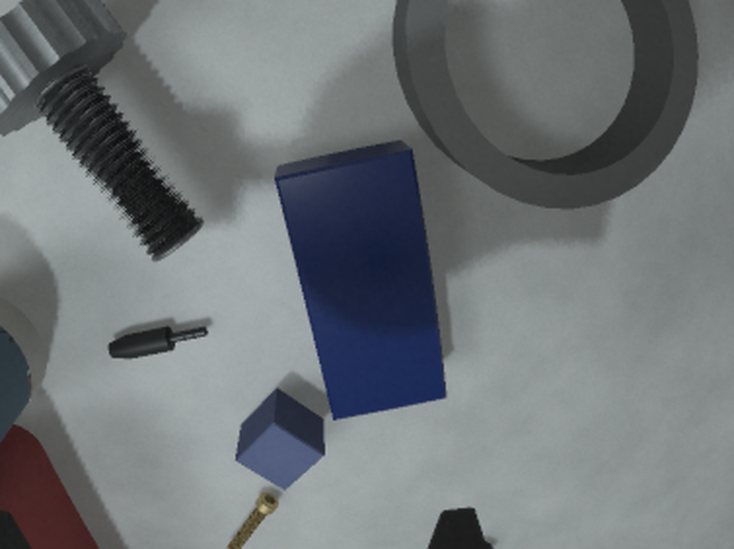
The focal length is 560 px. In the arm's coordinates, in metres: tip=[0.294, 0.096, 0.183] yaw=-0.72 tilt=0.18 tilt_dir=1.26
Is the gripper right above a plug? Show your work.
Plug: at (150, 341)
Spot straight below the gripper: (258, 322)
Error right in the image: about -0.038 m
Error up in the image: about -0.004 m
Image right, in the arm's axes = (cos(yaw), sin(yaw)) = (cos(-0.72), sin(-0.72)) = (0.752, -0.659)
Image up, in the arm's axes = (-sin(yaw), cos(yaw)) = (0.659, 0.752)
Move = error right * image right + error up * image up = -0.038 * (0.752, -0.659) + (-0.004) * (0.659, 0.752) = (-0.031, 0.022) m
Target = tip + move = (0.294, 0.096) + (-0.031, 0.022) = (0.263, 0.118) m
Distance to move = sqrt((-0.031)^2 + 0.022^2) = 0.038 m
Lined up (within 0.02 m)? 0.038 >= 0.02, so no
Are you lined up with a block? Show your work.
Block: at (281, 440)
Spot straight below the gripper: (258, 322)
Error right in the image: about 0.009 m
Error up in the image: about -0.035 m
Image right, in the arm's axes = (cos(yaw), sin(yaw)) = (cos(-0.72), sin(-0.72)) = (0.752, -0.659)
Image up, in the arm's axes = (-sin(yaw), cos(yaw)) = (0.659, 0.752)
Move = error right * image right + error up * image up = 0.009 * (0.752, -0.659) + (-0.035) * (0.659, 0.752) = (-0.016, -0.032) m
Target = tip + move = (0.294, 0.096) + (-0.016, -0.032) = (0.278, 0.064) m
Distance to move = sqrt((-0.016)^2 + (-0.032)^2) = 0.036 m
Lined up (within 0.02 m)? 0.036 >= 0.02, so no
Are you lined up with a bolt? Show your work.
Bolt: at (263, 507)
Spot straight below the gripper: (258, 322)
Error right in the image: about 0.001 m
Error up in the image: about -0.082 m
Image right, in the arm's axes = (cos(yaw), sin(yaw)) = (cos(-0.72), sin(-0.72)) = (0.752, -0.659)
Image up, in the arm's axes = (-sin(yaw), cos(yaw)) = (0.659, 0.752)
Move = error right * image right + error up * image up = 0.001 * (0.752, -0.659) + (-0.082) * (0.659, 0.752) = (-0.053, -0.062) m
Target = tip + move = (0.294, 0.096) + (-0.053, -0.062) = (0.241, 0.034) m
Distance to move = sqrt((-0.053)^2 + (-0.062)^2) = 0.082 m
Lined up (within 0.02 m)? 0.082 >= 0.02, so no
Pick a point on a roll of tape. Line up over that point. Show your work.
Roll of tape: at (622, 141)
Spot straight below the gripper: (258, 322)
Error right in the image: about 0.118 m
Error up in the image: about 0.073 m
Image right, in the arm's axes = (cos(yaw), sin(yaw)) = (cos(-0.72), sin(-0.72)) = (0.752, -0.659)
Image up, in the arm's axes = (-sin(yaw), cos(yaw)) = (0.659, 0.752)
Move = error right * image right + error up * image up = 0.118 * (0.752, -0.659) + 0.073 * (0.659, 0.752) = (0.137, -0.023) m
Target = tip + move = (0.294, 0.096) + (0.137, -0.023) = (0.431, 0.073) m
Distance to move = sqrt(0.137^2 + (-0.023)^2) = 0.139 m
Lined up to begin with (within 0.02 m)? 0.139 >= 0.02, so no
